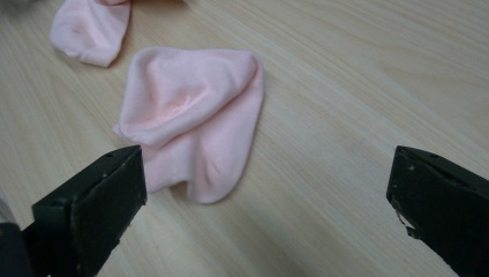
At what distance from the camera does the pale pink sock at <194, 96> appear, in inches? 6.9 inches.
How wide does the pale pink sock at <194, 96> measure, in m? 0.095 meters.
